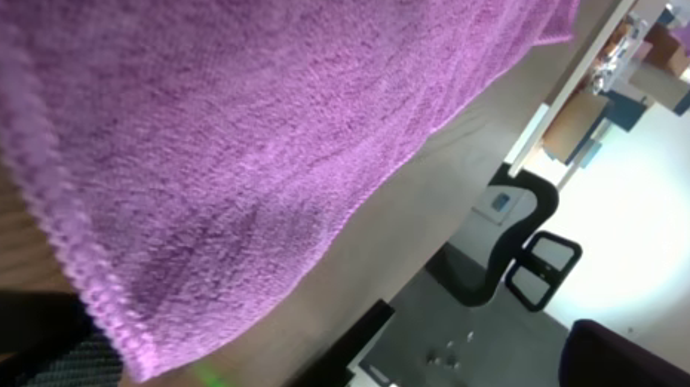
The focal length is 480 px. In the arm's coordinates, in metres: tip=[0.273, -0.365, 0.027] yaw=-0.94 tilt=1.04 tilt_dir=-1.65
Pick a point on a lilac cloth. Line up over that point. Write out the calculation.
Lilac cloth: pixel (223, 52)
Spot straight below the gripper: (218, 250)
Error right in the picture ~ 0.017 m
Error up in the picture ~ 0.045 m
Picture right, in the arm's axes = (cos(yaw), sin(yaw)) = (cos(-0.94), sin(-0.94)) = (0.590, -0.808)
Picture up, in the arm's axes = (-sin(yaw), cos(yaw)) = (0.808, 0.590)
Move = error right * picture right + error up * picture up = 0.017 * (0.590, -0.808) + 0.045 * (0.808, 0.590) = (0.046, 0.013) m
Target = tip + move = (0.273, -0.365) + (0.046, 0.013) = (0.319, -0.352) m
Distance to move = sqrt(0.046**2 + 0.013**2) = 0.048 m
Lined up to begin with (within 0.02 m)? 0.048 >= 0.02, so no
